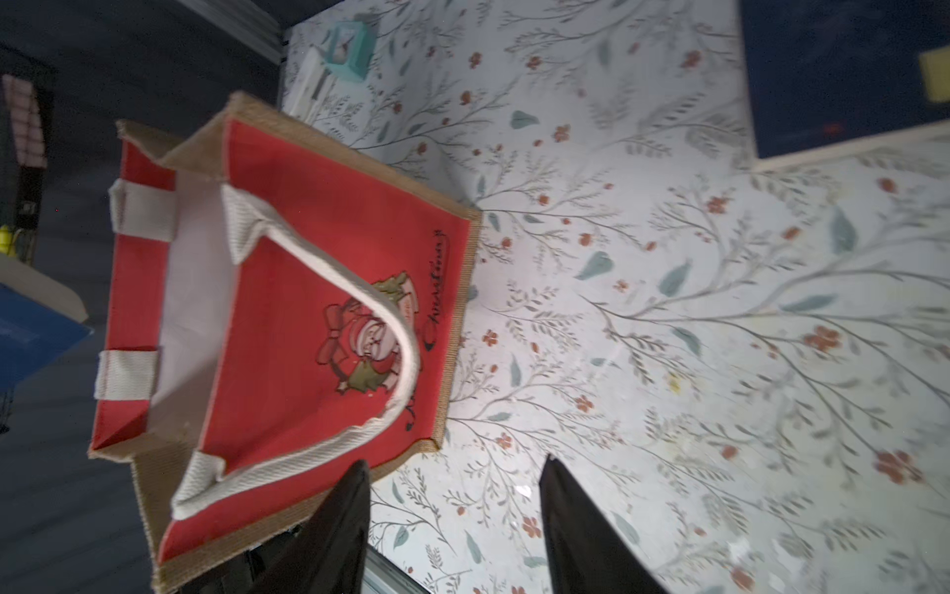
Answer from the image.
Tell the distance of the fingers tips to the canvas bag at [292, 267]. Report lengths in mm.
160 mm
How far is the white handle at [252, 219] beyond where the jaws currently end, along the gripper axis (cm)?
10 cm
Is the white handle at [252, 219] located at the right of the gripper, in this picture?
no
